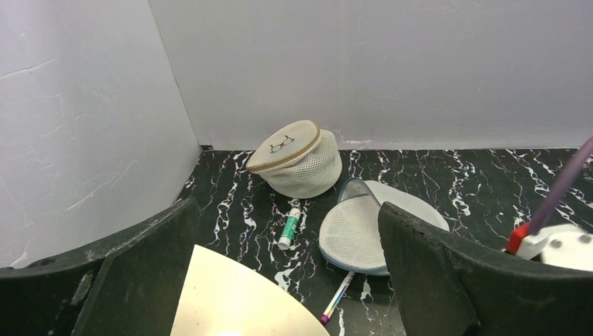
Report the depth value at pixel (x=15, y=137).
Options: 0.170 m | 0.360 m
0.360 m
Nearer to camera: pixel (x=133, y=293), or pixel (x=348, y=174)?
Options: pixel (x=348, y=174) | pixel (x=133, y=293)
pixel (x=133, y=293)
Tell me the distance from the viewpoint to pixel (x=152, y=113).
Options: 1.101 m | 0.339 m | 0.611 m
0.611 m
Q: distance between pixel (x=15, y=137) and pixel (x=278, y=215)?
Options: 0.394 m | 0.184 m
0.394 m
